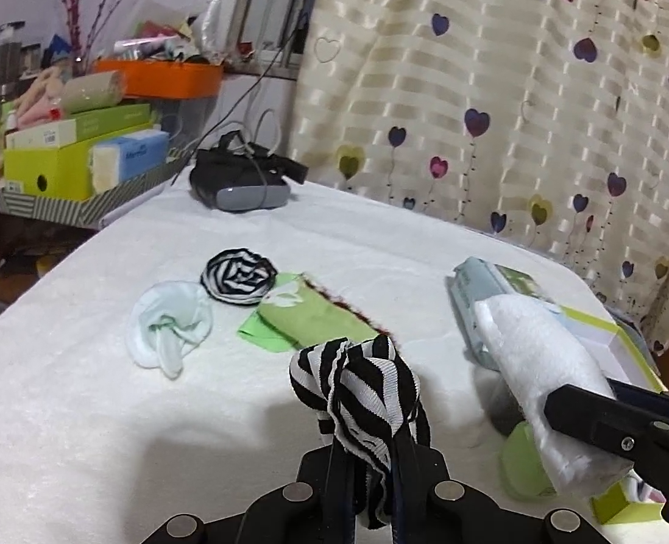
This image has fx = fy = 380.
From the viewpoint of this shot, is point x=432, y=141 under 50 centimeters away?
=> No
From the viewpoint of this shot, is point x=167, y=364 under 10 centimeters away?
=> No
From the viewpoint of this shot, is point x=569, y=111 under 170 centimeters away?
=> Yes
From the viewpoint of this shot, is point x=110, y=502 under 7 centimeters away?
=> No
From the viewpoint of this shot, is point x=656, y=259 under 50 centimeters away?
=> No
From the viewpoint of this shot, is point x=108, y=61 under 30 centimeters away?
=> No
